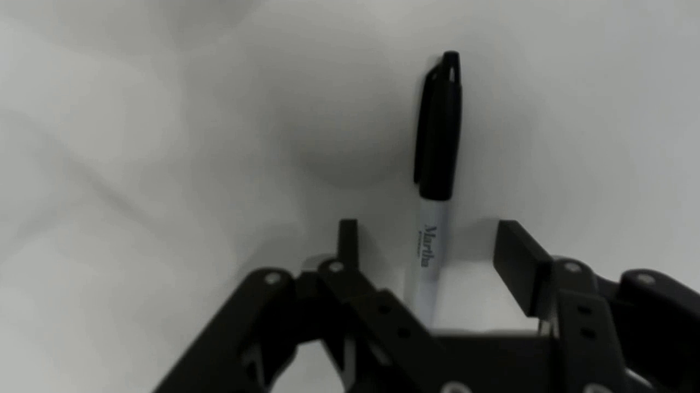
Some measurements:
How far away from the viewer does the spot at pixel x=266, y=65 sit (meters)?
approx. 0.149 m
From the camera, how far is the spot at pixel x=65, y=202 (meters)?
approx. 0.163 m
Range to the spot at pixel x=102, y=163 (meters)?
approx. 0.158 m
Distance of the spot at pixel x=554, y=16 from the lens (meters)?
approx. 0.147 m
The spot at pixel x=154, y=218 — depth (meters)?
approx. 0.166 m
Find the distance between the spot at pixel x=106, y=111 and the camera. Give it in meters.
approx. 0.152 m
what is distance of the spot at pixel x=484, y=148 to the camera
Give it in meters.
approx. 0.161 m
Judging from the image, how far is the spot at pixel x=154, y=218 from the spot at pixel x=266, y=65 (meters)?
approx. 0.078 m
